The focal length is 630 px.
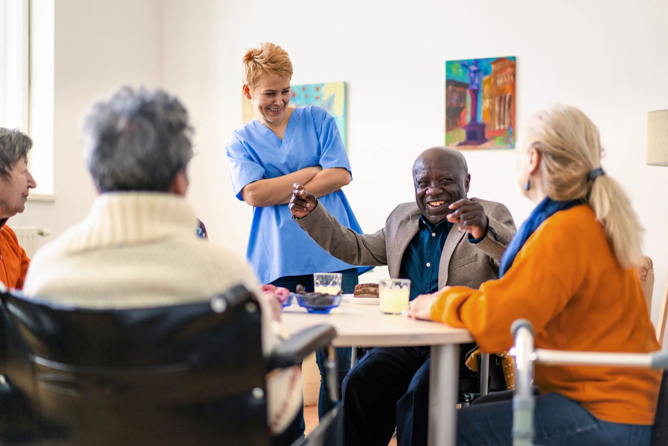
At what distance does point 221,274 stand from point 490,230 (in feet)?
3.62

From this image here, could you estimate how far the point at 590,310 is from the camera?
138 centimetres

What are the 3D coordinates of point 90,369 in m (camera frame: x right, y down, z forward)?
(-0.35, 0.21, 0.92)

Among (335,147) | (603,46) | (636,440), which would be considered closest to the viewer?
(636,440)

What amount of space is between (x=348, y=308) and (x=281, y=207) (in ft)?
3.15

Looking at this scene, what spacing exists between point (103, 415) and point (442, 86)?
3959 mm

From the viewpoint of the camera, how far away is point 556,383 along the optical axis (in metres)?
1.39

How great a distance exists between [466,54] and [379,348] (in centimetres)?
290

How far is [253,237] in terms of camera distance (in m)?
2.73

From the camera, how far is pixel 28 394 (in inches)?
39.6

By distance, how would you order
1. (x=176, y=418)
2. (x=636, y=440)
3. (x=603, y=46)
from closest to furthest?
(x=176, y=418), (x=636, y=440), (x=603, y=46)

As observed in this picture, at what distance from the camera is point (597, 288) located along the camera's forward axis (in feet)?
4.49

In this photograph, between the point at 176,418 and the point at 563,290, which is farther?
the point at 563,290

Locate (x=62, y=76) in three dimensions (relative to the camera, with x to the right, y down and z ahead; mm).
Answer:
(-1877, -1007, 4371)

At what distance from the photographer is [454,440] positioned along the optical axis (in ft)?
4.48

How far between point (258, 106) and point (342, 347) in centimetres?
107

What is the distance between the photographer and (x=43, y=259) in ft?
3.35

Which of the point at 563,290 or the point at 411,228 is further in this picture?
the point at 411,228

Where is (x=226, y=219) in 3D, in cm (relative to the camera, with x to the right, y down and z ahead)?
(-87, -3, 512)

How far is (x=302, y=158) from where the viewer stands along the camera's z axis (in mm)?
2686

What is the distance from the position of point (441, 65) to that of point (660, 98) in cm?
144

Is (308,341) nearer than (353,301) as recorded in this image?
Yes

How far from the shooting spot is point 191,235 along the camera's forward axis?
3.35ft
